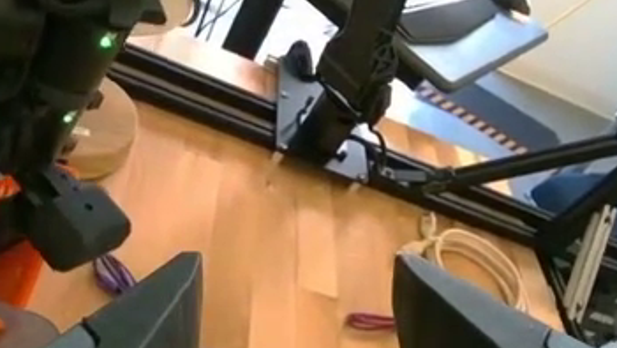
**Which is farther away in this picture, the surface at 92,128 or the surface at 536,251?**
surface at 536,251

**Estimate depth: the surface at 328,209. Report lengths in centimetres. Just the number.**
68.0

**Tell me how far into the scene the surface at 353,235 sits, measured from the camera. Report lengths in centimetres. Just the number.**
66.9

